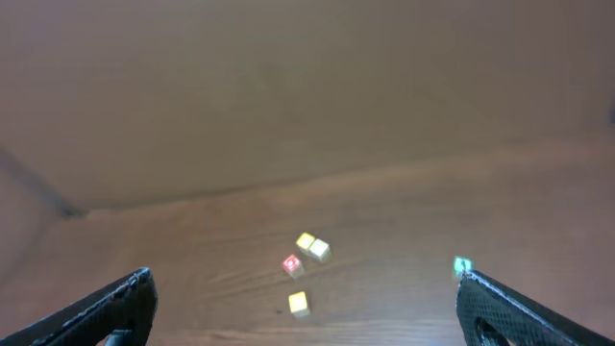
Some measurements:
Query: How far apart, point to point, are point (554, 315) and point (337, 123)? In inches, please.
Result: Approx. 25.9 inches.
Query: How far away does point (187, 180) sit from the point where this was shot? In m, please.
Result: Approx. 0.879 meters.
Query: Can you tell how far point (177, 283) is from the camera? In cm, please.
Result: Approx. 71.1 centimeters.
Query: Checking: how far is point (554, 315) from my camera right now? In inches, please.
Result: Approx. 2.6 inches.
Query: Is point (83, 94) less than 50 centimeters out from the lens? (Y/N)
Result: N.
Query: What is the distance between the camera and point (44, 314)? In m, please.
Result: Approx. 0.763 meters.
